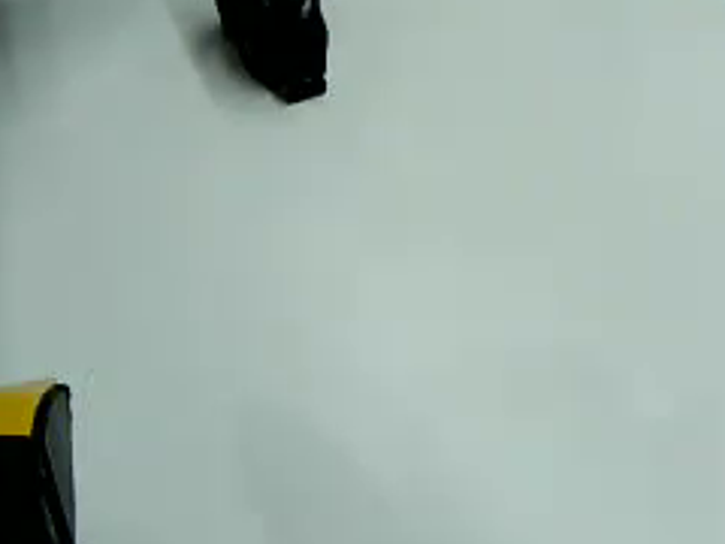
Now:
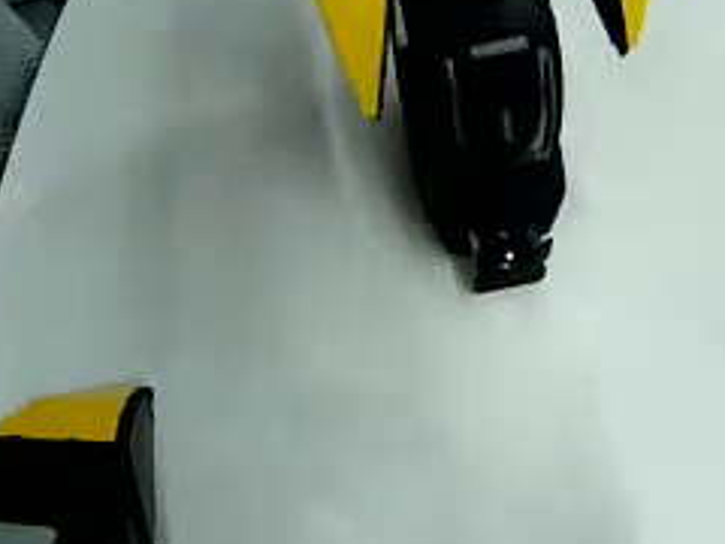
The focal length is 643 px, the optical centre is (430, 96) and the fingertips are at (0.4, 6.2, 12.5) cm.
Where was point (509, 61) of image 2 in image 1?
out of view
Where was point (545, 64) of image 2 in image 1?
out of view
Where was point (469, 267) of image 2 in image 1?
[282, 94]
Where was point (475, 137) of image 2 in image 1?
out of view
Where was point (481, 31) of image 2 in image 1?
out of view
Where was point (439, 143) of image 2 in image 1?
[252, 14]
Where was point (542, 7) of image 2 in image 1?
out of view
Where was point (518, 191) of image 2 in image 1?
[303, 33]
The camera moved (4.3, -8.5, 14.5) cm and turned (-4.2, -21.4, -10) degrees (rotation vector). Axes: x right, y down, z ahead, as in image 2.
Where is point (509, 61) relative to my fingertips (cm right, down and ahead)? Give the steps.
Same point in image 1: out of view, so can't triangulate
Estimated depth ≈ 17.3 cm
Right of the camera = (x − centre x) × depth ÷ focal length = (509 − 430) × 17.3 ÷ 643 = 2.1 cm
Down from the camera = (y − centre y) × depth ÷ focal length = (61 − 96) × 17.3 ÷ 643 = -0.9 cm
Offset = (right, down, depth) − fingertips = (2.1, -0.9, 17.3) − (0.4, 6.2, 12.5) = (1.7, -7.1, 4.8) cm
If I closed now, would that point be between the fingertips? no
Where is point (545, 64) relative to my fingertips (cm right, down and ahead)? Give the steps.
Same point in image 1: out of view, so can't triangulate
Estimated depth ≈ 17.5 cm
Right of the camera = (x − centre x) × depth ÷ focal length = (545 − 430) × 17.5 ÷ 643 = 3.1 cm
Down from the camera = (y − centre y) × depth ÷ focal length = (64 − 96) × 17.5 ÷ 643 = -0.9 cm
Offset = (right, down, depth) − fingertips = (3.1, -0.9, 17.5) − (0.4, 6.2, 12.5) = (2.7, -7.1, 5.0) cm
If I closed now, would that point be between the fingertips? no
